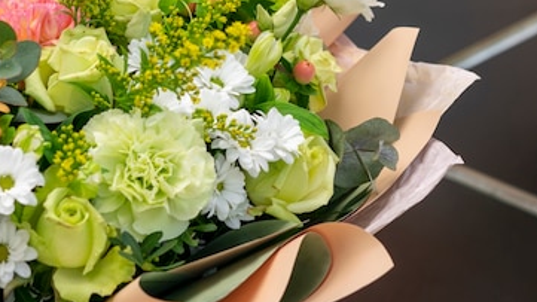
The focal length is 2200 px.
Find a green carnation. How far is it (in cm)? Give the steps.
Location: (150, 171)
Edge pixels: (106, 112), (188, 225)
Span in the image = √((188 - 106)² + (225 - 112)²) = 140 px
Real span ≈ 7.1 cm
Depth = focal length × real span / span in the image = 2200 × 7.1 / 140 = 111.6 cm
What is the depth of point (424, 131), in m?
1.24
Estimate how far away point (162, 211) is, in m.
1.11
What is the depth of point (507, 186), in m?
1.86
